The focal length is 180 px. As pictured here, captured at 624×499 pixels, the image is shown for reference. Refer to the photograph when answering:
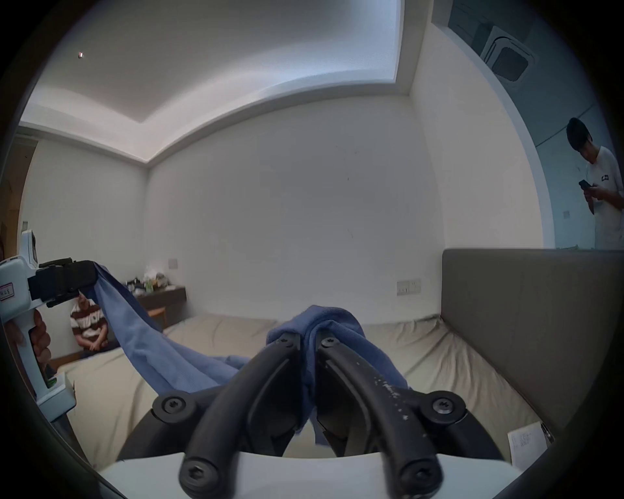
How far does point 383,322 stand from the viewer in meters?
1.191

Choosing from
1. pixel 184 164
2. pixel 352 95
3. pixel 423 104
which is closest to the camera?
pixel 423 104

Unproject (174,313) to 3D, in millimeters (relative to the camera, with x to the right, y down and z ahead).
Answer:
(-1571, 719, 1649)

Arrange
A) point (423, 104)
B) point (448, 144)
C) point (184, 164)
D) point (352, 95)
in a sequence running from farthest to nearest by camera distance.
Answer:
point (184, 164) → point (352, 95) → point (423, 104) → point (448, 144)

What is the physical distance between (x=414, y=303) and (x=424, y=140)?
4.091 ft

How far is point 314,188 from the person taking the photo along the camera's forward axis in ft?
4.254

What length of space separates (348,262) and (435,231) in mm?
674

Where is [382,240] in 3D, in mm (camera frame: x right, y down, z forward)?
(478, -65, 1194)

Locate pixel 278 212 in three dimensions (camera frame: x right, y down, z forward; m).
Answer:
(-0.255, -0.285, 1.358)

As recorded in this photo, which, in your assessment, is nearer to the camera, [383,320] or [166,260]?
[383,320]

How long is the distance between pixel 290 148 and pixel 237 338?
1.454 meters

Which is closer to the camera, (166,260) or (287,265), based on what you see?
(287,265)

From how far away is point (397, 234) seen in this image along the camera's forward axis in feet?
3.841

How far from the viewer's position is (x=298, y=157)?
132.5 cm

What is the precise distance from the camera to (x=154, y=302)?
47.60 inches

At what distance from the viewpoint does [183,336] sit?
0.989m

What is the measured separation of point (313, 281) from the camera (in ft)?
4.262

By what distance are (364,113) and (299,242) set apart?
1.193 meters

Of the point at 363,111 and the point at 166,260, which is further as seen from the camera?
the point at 166,260

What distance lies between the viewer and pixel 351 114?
123.3cm

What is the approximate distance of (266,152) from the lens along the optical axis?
1.388 meters

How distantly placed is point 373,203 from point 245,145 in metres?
1.226

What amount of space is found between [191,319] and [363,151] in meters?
1.972
